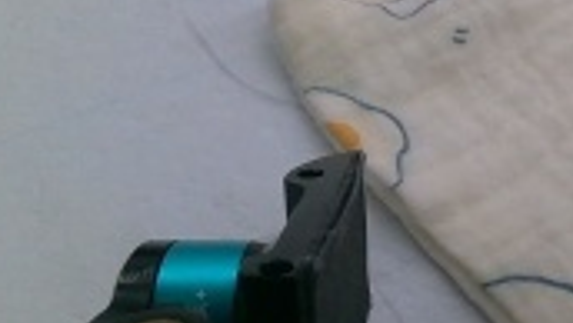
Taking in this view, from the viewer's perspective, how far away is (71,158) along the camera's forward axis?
0.14m

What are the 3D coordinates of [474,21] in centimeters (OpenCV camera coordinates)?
(4.3, -3.2, 16.0)

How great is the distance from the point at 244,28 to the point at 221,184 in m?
0.04

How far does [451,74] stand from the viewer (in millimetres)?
151

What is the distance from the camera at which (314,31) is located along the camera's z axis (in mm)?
160

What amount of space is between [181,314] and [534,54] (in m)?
0.11

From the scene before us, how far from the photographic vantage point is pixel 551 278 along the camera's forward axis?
0.404ft

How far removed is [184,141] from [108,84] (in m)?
0.02

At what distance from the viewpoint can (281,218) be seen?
133 millimetres

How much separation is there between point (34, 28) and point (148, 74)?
0.087ft

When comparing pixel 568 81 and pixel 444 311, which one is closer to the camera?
pixel 444 311

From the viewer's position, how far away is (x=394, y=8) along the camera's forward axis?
163 millimetres

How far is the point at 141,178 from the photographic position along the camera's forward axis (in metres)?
0.14

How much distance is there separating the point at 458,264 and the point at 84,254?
63 mm

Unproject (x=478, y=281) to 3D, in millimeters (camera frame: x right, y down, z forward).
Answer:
(34, 21, 124)

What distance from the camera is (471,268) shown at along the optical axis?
0.12 m

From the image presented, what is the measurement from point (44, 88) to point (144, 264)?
3.17 inches

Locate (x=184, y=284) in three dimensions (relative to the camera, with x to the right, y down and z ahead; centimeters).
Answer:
(-1.0, 1.3, 7.9)

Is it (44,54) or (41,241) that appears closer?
(41,241)

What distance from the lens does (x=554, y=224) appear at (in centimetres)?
12.9

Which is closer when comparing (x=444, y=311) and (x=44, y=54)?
(x=444, y=311)
